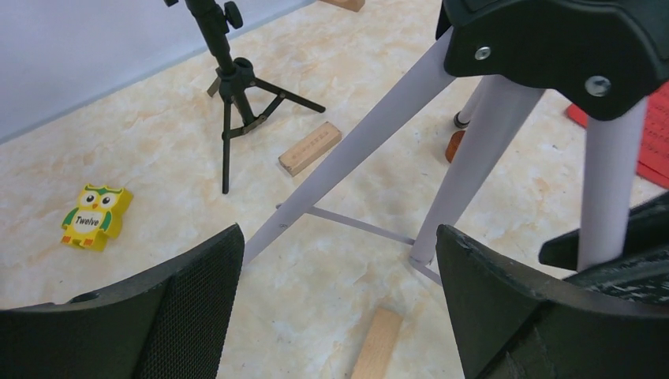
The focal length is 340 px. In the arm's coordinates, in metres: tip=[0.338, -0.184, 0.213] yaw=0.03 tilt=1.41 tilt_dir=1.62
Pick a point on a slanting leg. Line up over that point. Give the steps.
Slanting leg: pixel (614, 136)
Where the gripper would land: (353, 318)
Offset right in the image ≈ 0.085 m
Offset up in the image ≈ 0.005 m
Image right, in the arm's axes = (cos(yaw), sin(yaw)) = (cos(0.03), sin(0.03)) = (1.000, 0.030)
Image up, in the arm's axes = (-sin(yaw), cos(yaw)) = (-0.030, 1.000)
Move = offset right × image right + offset up × image up = 0.085 × (1.000, 0.030) + 0.005 × (-0.030, 1.000) = (0.085, 0.008) m
Goal = tip + move = (0.338, -0.184) + (0.085, 0.008) = (0.423, -0.176) m
Length of the move = √(0.085² + 0.008²) = 0.085 m
Lined up to begin with (within 0.02 m)? 0.085 ≥ 0.02, so no
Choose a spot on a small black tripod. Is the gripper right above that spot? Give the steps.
Small black tripod: pixel (235, 79)
Where the gripper would land: (353, 318)
Offset right in the image ≈ -0.111 m
Offset up in the image ≈ 0.206 m
Image right, in the arm's axes = (cos(yaw), sin(yaw)) = (cos(0.03), sin(0.03)) = (1.000, 0.030)
Image up, in the arm's axes = (-sin(yaw), cos(yaw)) = (-0.030, 1.000)
Move = offset right × image right + offset up × image up = -0.111 × (1.000, 0.030) + 0.206 × (-0.030, 1.000) = (-0.117, 0.203) m
Goal = tip + move = (0.338, -0.184) + (-0.117, 0.203) = (0.221, 0.019) m
Length of the move = √((-0.117)² + 0.203²) = 0.234 m
Lined up (within 0.02 m)? 0.234 ≥ 0.02, so no
